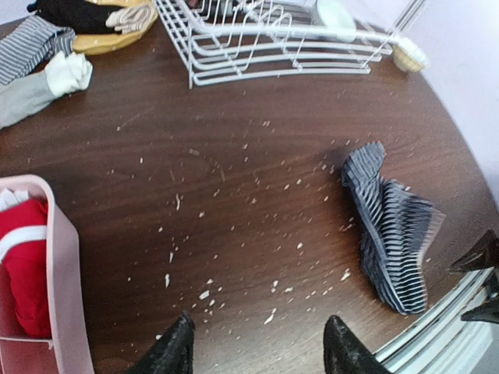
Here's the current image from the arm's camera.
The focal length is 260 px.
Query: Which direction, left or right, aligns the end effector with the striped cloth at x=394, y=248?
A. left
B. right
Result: B
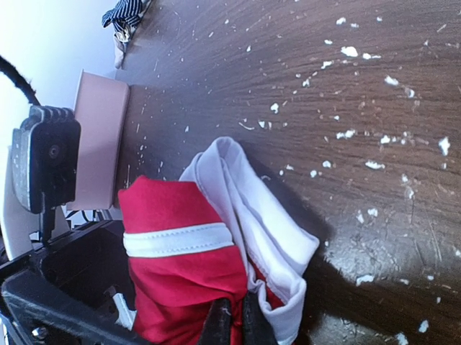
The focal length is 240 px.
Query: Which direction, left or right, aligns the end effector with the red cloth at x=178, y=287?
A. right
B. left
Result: B
